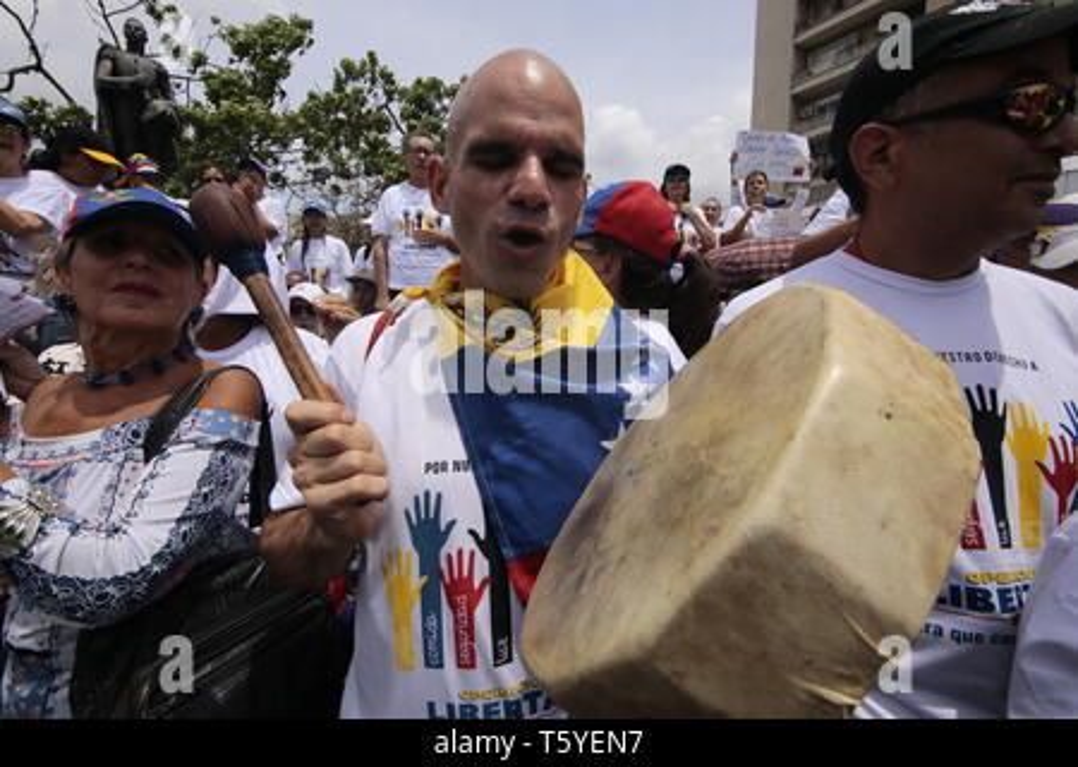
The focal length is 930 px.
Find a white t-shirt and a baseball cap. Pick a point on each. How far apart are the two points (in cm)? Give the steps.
White t-shirt: pixel (427, 545), depth ≈ 98.4 cm
Baseball cap: pixel (135, 209), depth ≈ 121.9 cm
Difference in the image plane ≈ 57.2 cm
Depth difference = 121.9 - 98.4 = 23.5 cm
Total distance = sqrt(difference in the image plane^2 + depth difference^2) = sqrt(57.2^2 + 23.5^2) = 61.8 cm
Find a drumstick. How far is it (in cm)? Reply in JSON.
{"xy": [252, 272], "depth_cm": 100.9}
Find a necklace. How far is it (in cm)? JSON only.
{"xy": [140, 370], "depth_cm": 124.0}
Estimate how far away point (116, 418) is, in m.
1.19
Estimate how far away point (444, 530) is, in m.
0.99
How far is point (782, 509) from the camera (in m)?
0.67
